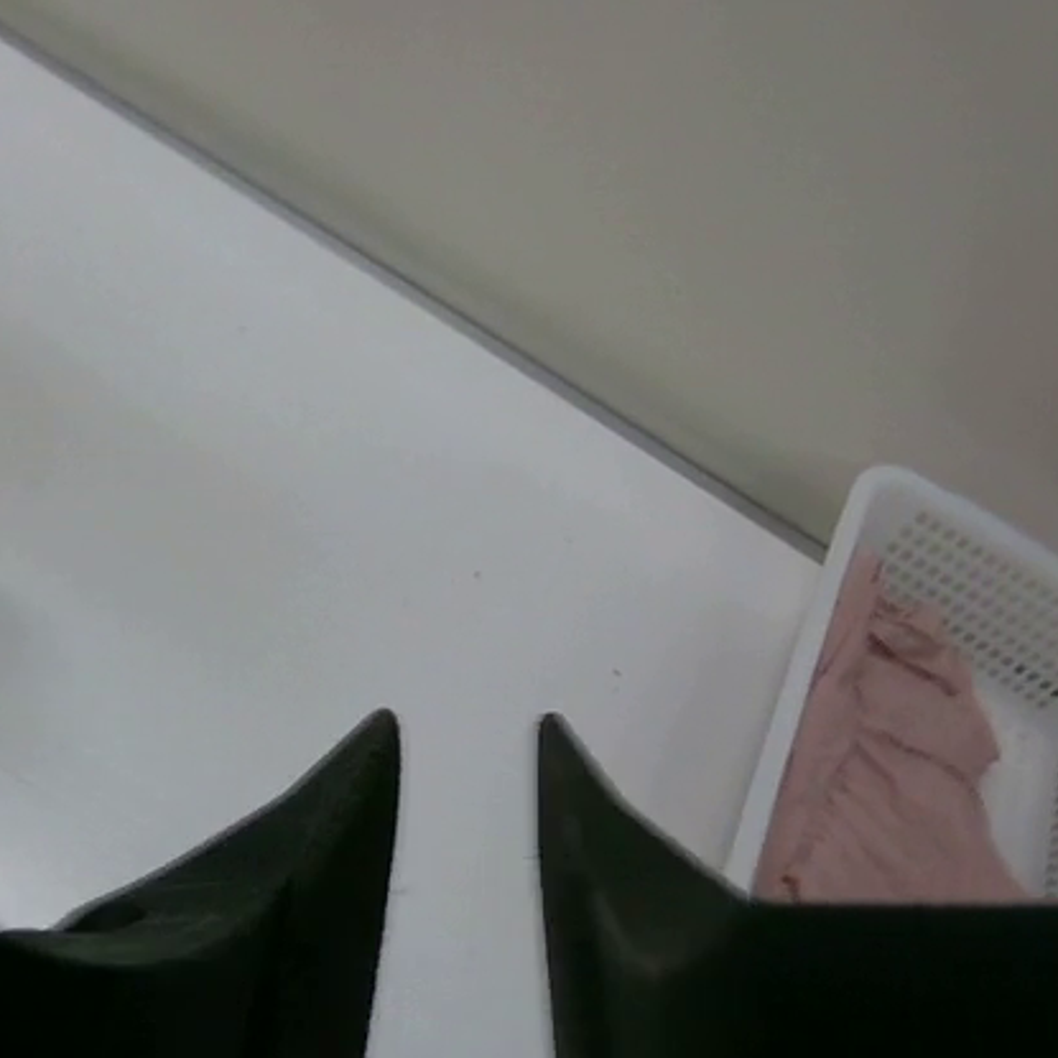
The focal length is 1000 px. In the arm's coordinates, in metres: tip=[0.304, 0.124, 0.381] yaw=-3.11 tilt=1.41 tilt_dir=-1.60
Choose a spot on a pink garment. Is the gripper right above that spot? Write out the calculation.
Pink garment: at (880, 814)
Where the gripper would land: (257, 1036)
Offset right in the picture ≈ 0.307 m
Offset up in the picture ≈ 0.113 m
Picture right, in the arm's axes = (cos(yaw), sin(yaw)) = (cos(-3.11), sin(-3.11)) = (-1.000, -0.032)
Picture up, in the arm's axes = (-sin(yaw), cos(yaw)) = (0.032, -1.000)
Move = offset right * picture right + offset up * picture up = 0.307 * (-1.000, -0.032) + 0.113 * (0.032, -1.000) = (-0.303, -0.123) m
Goal = tip + move = (0.304, 0.124) + (-0.303, -0.123) = (0.001, 0.001) m
Distance to move = sqrt((-0.303)^2 + (-0.123)^2) = 0.327 m
Lined up (within 0.02 m)? 0.327 >= 0.02, so no
